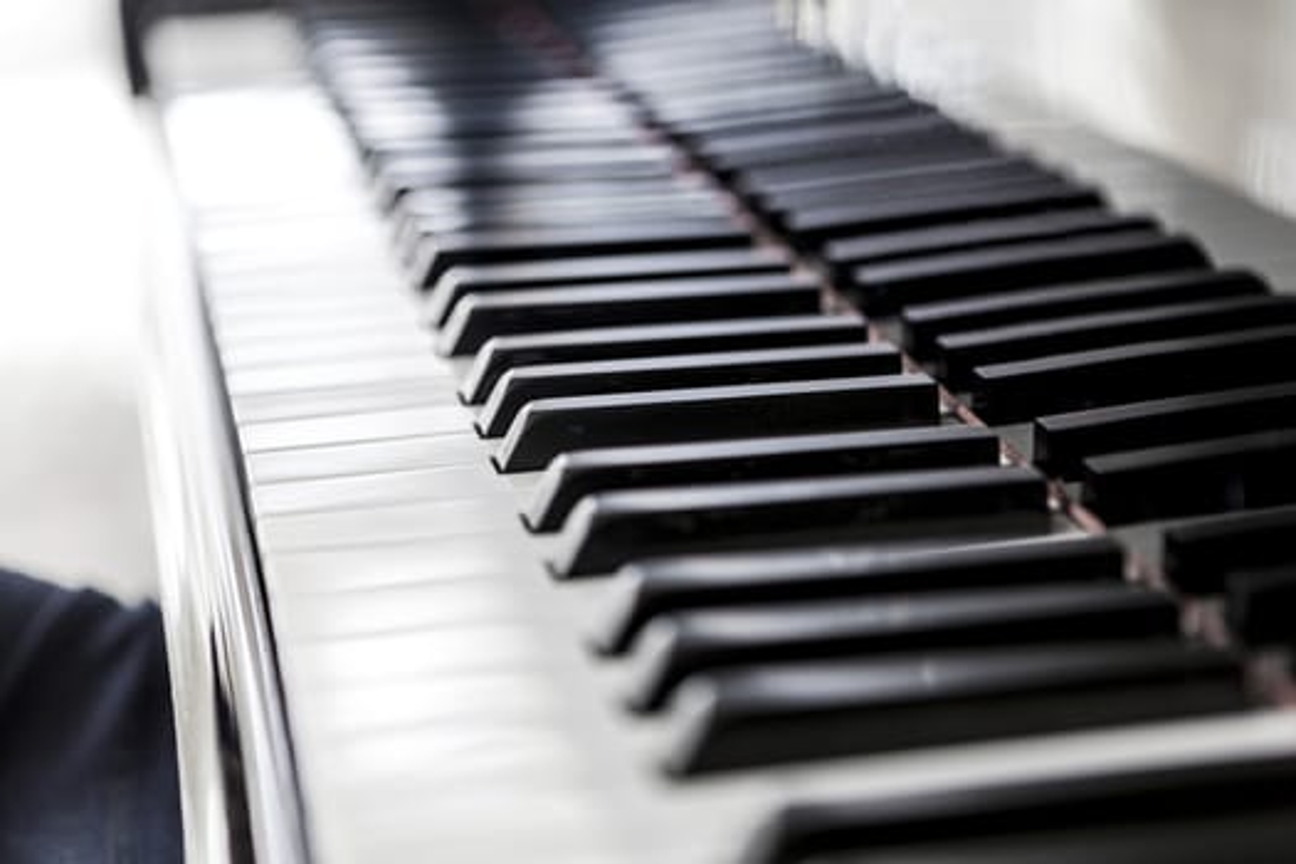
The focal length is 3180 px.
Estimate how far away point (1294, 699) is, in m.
0.47
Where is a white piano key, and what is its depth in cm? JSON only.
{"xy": [398, 564], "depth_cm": 54.1}
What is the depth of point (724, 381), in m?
0.61
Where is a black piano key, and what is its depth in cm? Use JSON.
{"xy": [939, 702], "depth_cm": 46.4}
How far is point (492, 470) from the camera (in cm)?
58.5
